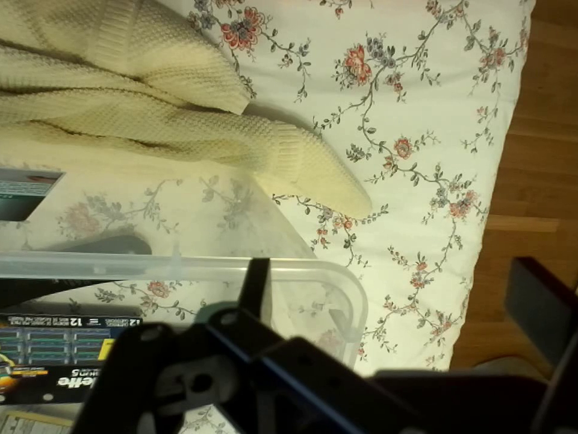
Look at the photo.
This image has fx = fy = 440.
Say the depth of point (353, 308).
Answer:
256 mm
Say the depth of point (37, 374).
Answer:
520 mm
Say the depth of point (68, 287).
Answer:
480 mm
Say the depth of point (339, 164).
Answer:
481 mm
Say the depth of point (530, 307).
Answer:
141 mm
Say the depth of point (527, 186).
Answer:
1813 mm
